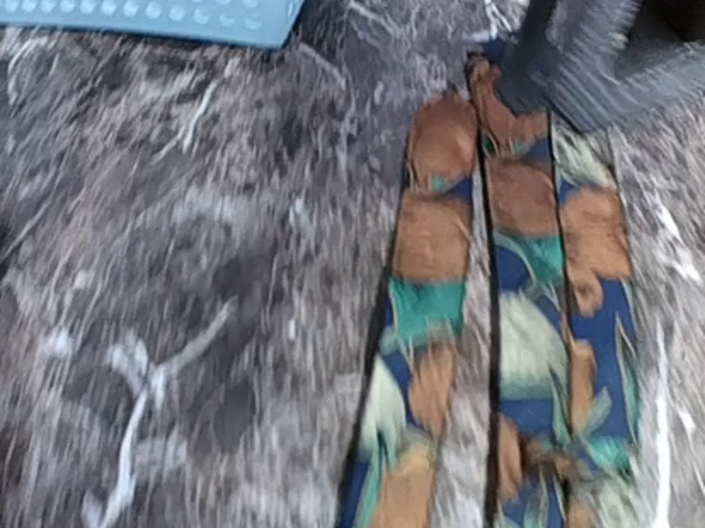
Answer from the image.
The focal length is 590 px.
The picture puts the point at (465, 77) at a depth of 314 mm.
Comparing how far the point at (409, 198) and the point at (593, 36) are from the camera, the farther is the point at (409, 198).
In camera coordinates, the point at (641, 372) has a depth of 238 mm.
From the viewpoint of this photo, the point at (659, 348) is 244 mm away.
